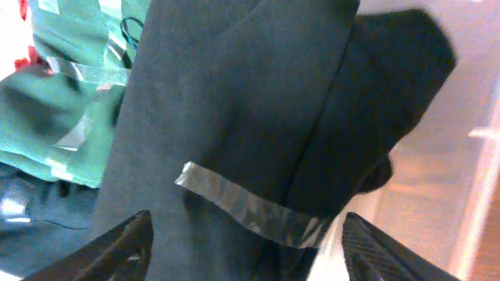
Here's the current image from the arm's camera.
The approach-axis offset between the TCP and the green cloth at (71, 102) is 90 mm.
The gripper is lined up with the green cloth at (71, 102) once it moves 118 mm left and 24 mm up.
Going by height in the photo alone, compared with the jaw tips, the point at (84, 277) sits lower.
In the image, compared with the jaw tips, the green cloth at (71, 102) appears higher.
